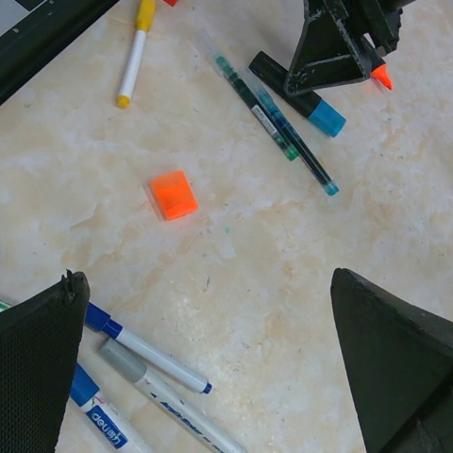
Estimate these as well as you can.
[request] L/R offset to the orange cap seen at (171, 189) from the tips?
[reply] 3.0 cm to the left
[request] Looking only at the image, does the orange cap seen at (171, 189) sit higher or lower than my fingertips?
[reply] higher
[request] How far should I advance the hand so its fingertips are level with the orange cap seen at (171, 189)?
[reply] about 12.8 cm
